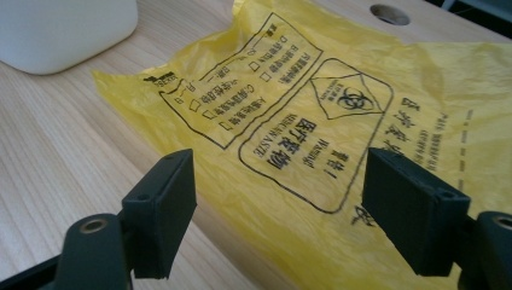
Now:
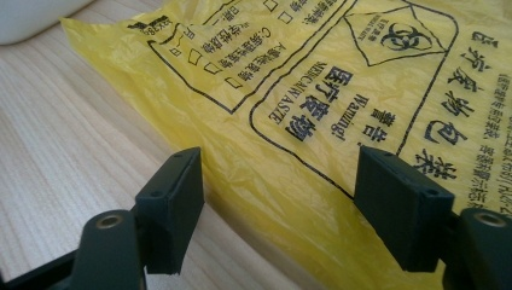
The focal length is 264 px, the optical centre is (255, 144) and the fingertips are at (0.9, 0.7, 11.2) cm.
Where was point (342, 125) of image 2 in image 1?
[311, 158]
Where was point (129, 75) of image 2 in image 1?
[145, 117]
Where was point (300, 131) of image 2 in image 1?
[278, 161]
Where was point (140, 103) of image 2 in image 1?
[153, 140]
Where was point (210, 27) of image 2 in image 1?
[207, 82]
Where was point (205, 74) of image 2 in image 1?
[203, 119]
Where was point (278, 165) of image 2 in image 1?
[261, 189]
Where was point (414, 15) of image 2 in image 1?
[363, 81]
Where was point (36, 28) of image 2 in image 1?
[71, 63]
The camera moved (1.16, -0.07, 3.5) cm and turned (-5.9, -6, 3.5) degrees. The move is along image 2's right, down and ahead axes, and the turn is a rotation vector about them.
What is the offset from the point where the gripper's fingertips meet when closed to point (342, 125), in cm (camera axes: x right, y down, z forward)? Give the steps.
In image 1: (311, 158)
Lens distortion: small
Corrected for the turn = (311, 158) rotated by (5.9, 6, -3.5) degrees = (341, 126)
Parallax in x = 341 - 342 = -1 px, too small to triangulate
Depth: about 10.4 cm
Right of the camera = (x - centre x) * depth / focal length = (342 - 255) * 10.4 / 264 = 3.4 cm
Down from the camera = (y - centre y) * depth / focal length = (125 - 144) * 10.4 / 264 = -0.7 cm
Offset = (right, down, depth) - fingertips = (3.4, -0.7, 10.4) - (0.9, 0.7, 11.2) = (2.5, -1.4, -0.8) cm
Would the fingertips close on that exact spot? maybe
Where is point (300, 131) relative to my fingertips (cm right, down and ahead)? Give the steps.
In image 1: (278, 161)
Lens distortion: small
Corrected for the turn = (278, 161) rotated by (5.9, 6, -3.5) degrees = (306, 132)
Parallax in x = 306 - 300 = 6 px, too small to triangulate
Depth: about 10.2 cm
Right of the camera = (x - centre x) * depth / focal length = (300 - 255) * 10.2 / 264 = 1.7 cm
Down from the camera = (y - centre y) * depth / focal length = (131 - 144) * 10.2 / 264 = -0.5 cm
Offset = (right, down, depth) - fingertips = (1.7, -0.5, 10.2) - (0.9, 0.7, 11.2) = (0.8, -1.2, -1.0) cm
Would the fingertips close on that exact spot? maybe
